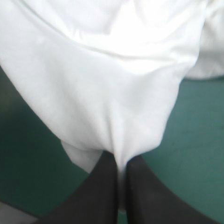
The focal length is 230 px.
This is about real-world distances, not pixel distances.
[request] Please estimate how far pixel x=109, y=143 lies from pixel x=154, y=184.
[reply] Approx. 39 millimetres
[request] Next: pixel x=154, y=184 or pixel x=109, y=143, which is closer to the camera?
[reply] Pixel x=154, y=184
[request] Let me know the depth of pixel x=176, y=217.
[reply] Approx. 62 millimetres
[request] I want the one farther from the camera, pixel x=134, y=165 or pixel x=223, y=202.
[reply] Pixel x=223, y=202
